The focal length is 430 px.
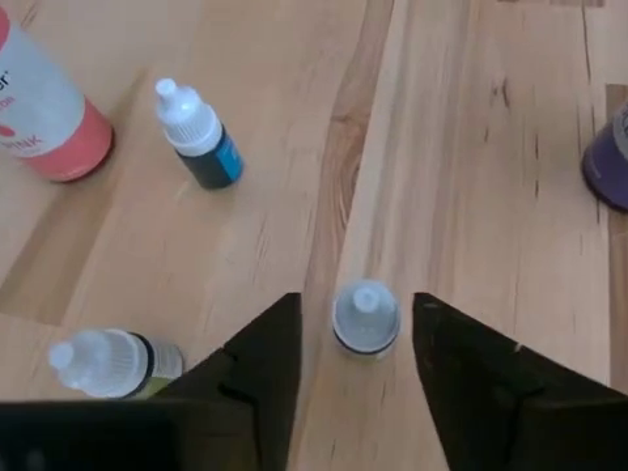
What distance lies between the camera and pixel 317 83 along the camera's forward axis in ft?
0.580

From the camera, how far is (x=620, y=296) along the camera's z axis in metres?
0.132

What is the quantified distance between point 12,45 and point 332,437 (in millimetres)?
151

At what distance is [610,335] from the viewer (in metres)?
0.129

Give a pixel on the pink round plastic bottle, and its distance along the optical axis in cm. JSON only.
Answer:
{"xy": [11, 89], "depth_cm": 12.9}

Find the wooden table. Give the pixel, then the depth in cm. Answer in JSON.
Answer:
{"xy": [483, 156], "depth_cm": 15.6}

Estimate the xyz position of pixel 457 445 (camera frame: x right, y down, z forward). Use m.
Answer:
(0.027, 0.039, 0.078)

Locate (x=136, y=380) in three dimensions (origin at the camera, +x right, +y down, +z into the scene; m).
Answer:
(-0.048, 0.039, 0.115)

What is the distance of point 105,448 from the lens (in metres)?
0.036

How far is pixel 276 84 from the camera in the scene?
179mm

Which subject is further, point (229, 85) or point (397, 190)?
point (229, 85)

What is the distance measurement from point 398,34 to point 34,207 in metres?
0.167

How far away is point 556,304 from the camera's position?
13.4 centimetres

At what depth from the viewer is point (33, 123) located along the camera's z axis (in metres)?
0.141

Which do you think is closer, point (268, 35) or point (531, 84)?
point (531, 84)

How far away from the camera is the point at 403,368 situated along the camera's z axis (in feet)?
0.435

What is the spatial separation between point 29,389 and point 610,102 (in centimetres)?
23.4

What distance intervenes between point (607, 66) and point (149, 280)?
0.194 metres

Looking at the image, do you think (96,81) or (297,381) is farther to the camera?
(96,81)
